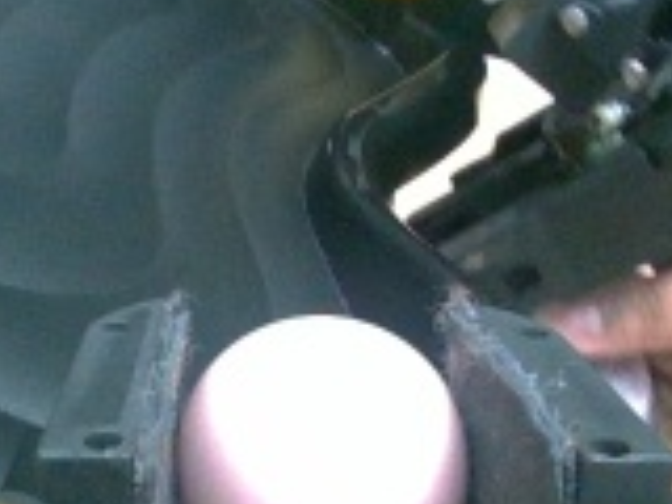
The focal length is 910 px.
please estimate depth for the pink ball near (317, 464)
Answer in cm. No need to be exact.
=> Maybe 9 centimeters.
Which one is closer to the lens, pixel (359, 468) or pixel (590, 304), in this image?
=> Pixel (359, 468) is nearer.
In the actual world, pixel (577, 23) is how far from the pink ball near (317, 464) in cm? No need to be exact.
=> approx 16 centimeters
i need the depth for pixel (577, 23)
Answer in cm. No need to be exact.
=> Close to 22 centimeters.
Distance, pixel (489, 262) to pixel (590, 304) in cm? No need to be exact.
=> Around 3 centimeters, point to point.
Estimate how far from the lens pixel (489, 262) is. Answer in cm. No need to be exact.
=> Roughly 25 centimeters.
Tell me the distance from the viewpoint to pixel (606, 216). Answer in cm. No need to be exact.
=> It's about 24 centimeters away.
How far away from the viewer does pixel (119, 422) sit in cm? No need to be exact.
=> Pixel (119, 422) sits about 8 centimeters away.
